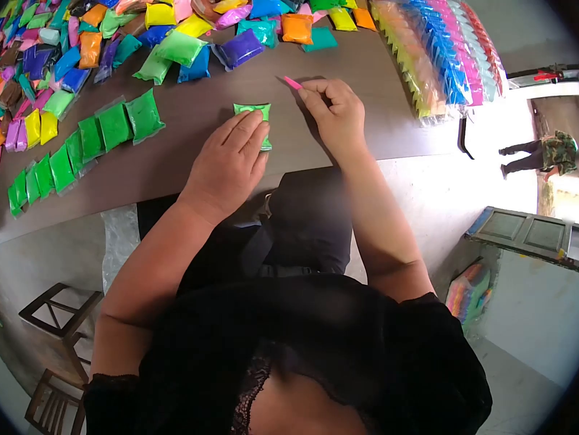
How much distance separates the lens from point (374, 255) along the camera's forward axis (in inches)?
12.41

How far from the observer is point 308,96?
271mm

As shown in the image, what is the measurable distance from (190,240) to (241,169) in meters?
0.107

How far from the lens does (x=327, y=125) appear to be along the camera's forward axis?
0.884 ft

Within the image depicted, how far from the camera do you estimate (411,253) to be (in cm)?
29.5

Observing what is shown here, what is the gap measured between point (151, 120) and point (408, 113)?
450 millimetres

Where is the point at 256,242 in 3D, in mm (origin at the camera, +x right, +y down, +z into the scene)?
(-47, 35, 314)

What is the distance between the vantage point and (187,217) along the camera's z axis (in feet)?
0.807

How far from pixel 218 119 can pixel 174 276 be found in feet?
0.716

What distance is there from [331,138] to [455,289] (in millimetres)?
1820

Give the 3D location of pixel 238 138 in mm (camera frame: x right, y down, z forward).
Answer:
(-59, -91, 242)

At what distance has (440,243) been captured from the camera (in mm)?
1306

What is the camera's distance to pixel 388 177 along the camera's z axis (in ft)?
3.670

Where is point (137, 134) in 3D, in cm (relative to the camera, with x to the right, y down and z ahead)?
(-20.8, -11.3, 23.9)

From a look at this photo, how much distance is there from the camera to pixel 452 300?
4.646ft

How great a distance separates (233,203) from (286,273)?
124mm

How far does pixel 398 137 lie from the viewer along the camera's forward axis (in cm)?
36.6
